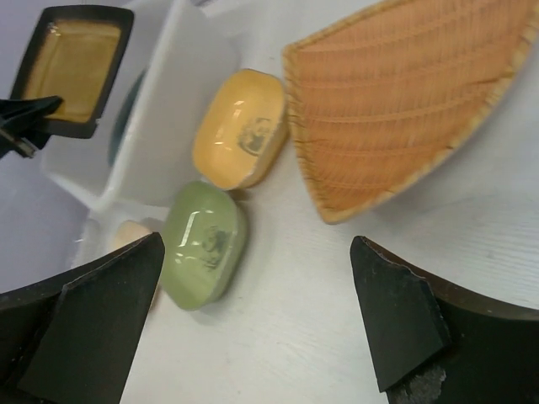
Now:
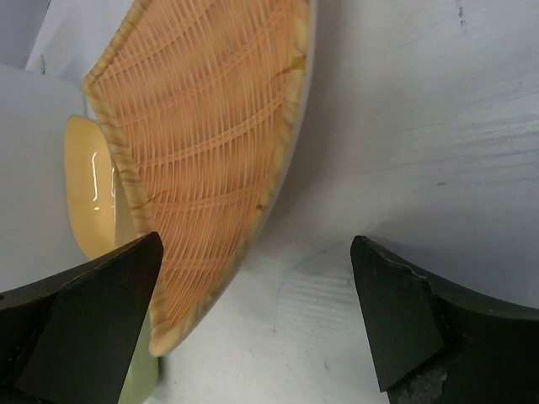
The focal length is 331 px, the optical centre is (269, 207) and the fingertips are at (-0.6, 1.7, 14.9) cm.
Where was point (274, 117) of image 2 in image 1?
[457, 109]
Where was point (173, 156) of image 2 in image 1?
[337, 119]
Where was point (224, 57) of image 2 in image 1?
[415, 67]
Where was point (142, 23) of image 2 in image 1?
[354, 26]
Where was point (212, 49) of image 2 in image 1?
[406, 59]
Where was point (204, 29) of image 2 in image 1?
[406, 45]
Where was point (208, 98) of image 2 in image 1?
[387, 89]
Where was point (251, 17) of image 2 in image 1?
[456, 47]
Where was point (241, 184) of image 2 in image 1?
[405, 145]
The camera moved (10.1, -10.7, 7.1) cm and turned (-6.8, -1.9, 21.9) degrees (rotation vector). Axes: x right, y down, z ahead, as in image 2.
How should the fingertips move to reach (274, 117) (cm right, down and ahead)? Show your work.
Same point in image 1: (457, 109)
Lens distortion: small
Corrected for the turn = (457, 109) rotated by (6.8, 1.9, -21.9) degrees = (421, -8)
Shift in x = 421 - 274 = 147 px
Pixels from centre = 421 - 269 = 152 px
Depth = (focal length * move right - pixels from centre * move ahead) / shift = (331 * 10.1 - 152 * 7.1) / 147 = (3343.1 - 1079.2) / 147 = 2263.9 / 147 = 15.4 cm
Right of the camera = (x - centre x) * depth / focal length = (274 - 269) * 15.4 / 331 = 0.2 cm
Down from the camera = (y - centre y) * depth / focal length = (117 - 207) * 15.4 / 331 = -4.2 cm
Offset = (right, down, depth) - fingertips = (0.2, -4.2, 15.4) - (-0.6, 1.7, 14.9) = (0.8, -5.9, 0.5) cm
Would the fingertips close on that exact spot? no
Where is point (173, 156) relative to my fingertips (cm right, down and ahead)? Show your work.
Same point in image 1: (337, 119)
Lens distortion: small
Corrected for the turn = (337, 119) rotated by (6.8, 1.9, -21.9) degrees = (304, 53)
Shift in x = 304 - 173 = 131 px
Pixels from centre = 304 - 269 = 35 px
Depth = (focal length * move right - pixels from centre * move ahead) / shift = (331 * 10.1 - 35 * 7.1) / 131 = (3343.1 - 248.5) / 131 = 3094.6 / 131 = 23.6 cm
Right of the camera = (x - centre x) * depth / focal length = (173 - 269) * 23.6 / 331 = -6.8 cm
Down from the camera = (y - centre y) * depth / focal length = (156 - 207) * 23.6 / 331 = -3.6 cm
Offset = (right, down, depth) - fingertips = (-6.8, -3.6, 23.6) - (-0.6, 1.7, 14.9) = (-6.2, -5.3, 8.7) cm
Would the fingertips close on that exact spot? no
